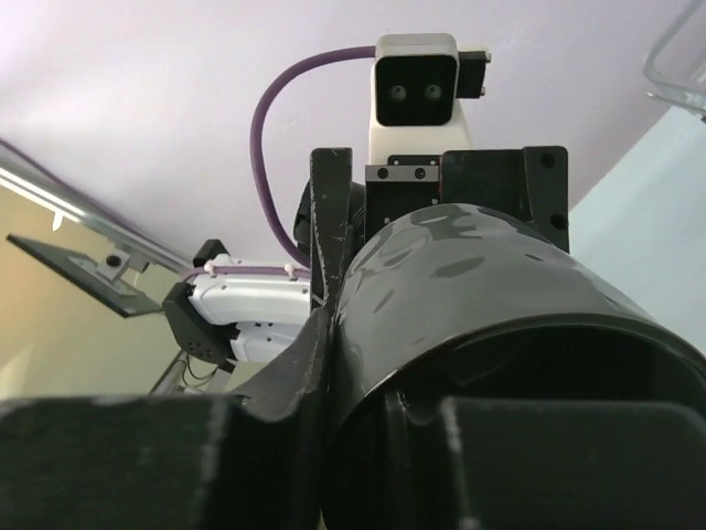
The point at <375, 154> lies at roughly 239 mm from the camera.
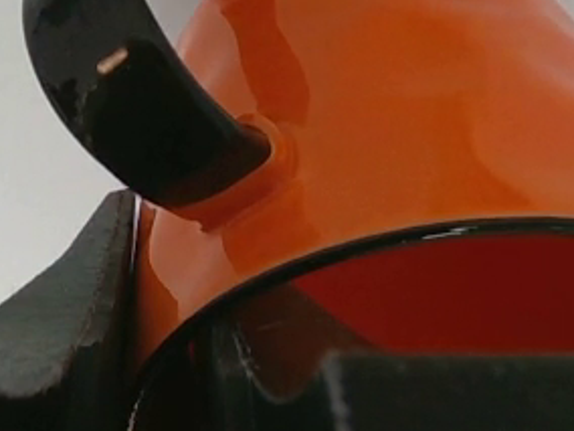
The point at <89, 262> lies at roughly 105 mm from the camera.
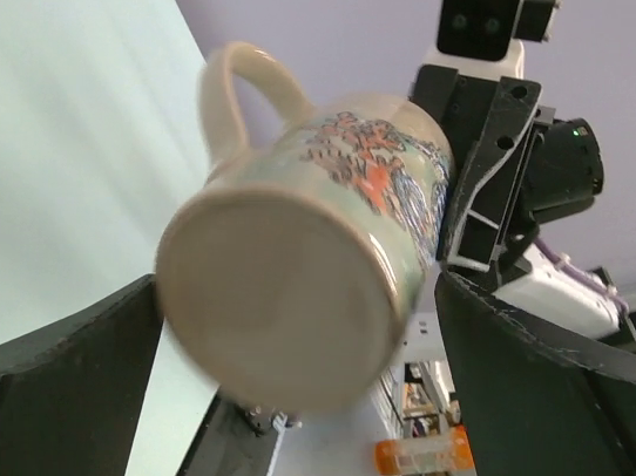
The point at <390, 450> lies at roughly 872 mm from the camera.
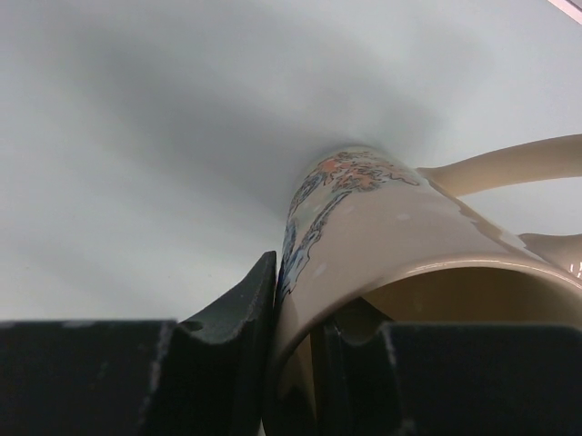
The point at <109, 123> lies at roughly 198 mm from the camera.
